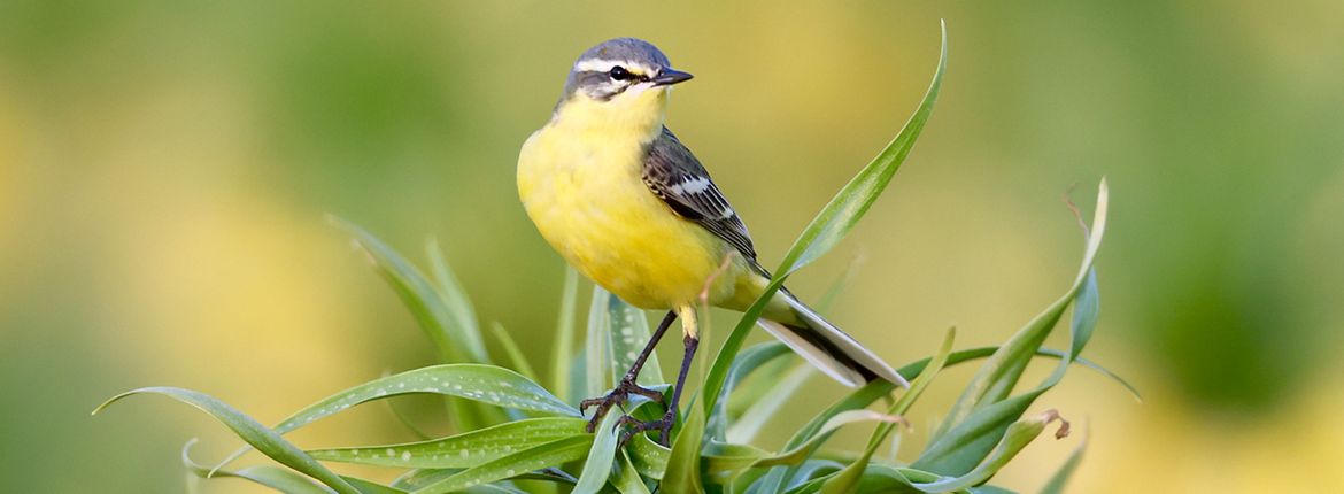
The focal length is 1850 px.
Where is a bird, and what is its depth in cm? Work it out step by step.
Location: (655, 220)
Edges: (562, 90), (848, 384)
Size in pixels = sqrt((848 - 562)**2 + (384 - 90)**2) = 410 px
Real size ~ 11.2 cm
Depth = focal length * real size / size in pixels = 1850 * 11.2 / 410 = 50.5 cm
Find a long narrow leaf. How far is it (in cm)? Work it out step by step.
Location: (828, 230)
Edges: (690, 447), (945, 24)
Size in pixels = sqrt((945 - 690)**2 + (447 - 24)**2) = 494 px
Real size ~ 10.5 cm
Depth = focal length * real size / size in pixels = 1850 * 10.5 / 494 = 39.3 cm
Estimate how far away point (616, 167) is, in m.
0.506
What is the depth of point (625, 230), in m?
0.497
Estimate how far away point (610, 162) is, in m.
0.506
